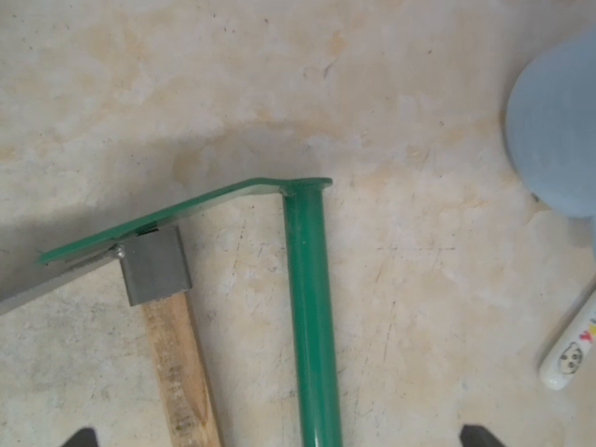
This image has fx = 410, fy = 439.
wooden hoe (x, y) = (178,364)
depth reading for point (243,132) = 23 centimeters
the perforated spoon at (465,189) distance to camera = not in frame
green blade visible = yes
